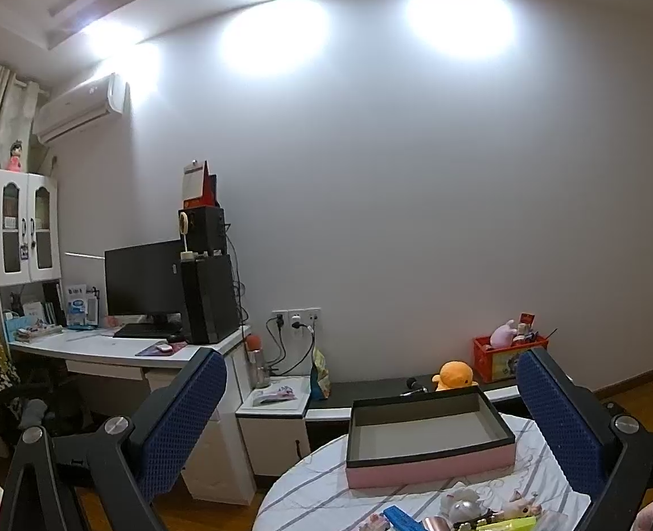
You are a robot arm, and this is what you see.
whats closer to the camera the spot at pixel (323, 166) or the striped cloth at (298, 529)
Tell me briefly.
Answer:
I'd say the striped cloth at (298, 529).
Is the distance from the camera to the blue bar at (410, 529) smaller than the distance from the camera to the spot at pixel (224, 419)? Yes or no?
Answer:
yes
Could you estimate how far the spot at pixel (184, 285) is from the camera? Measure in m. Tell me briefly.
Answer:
I'd say 1.39 m.
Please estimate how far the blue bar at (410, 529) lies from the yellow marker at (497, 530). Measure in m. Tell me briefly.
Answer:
Close to 0.11 m.
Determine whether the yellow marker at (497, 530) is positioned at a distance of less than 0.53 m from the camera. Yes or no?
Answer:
yes
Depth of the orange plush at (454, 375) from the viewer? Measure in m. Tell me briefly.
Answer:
Roughly 1.33 m.
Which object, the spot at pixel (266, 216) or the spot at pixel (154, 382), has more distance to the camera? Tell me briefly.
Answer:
The spot at pixel (266, 216) is further away.
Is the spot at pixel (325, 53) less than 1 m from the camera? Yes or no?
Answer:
no
